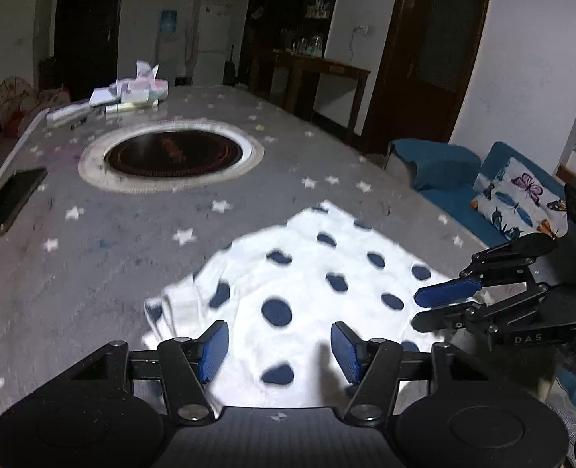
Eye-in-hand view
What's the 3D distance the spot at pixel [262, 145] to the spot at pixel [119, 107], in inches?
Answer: approx 16.5 in
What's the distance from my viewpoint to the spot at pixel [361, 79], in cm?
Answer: It's 234.3 cm away.
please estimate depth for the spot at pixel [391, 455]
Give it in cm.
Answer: The camera is 4.3 cm from the spot at pixel [391, 455].
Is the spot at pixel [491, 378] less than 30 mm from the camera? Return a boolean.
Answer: false
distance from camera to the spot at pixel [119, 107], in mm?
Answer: Roughly 616 mm from the viewpoint.
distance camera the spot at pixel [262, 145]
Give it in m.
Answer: It's about 0.523 m away.
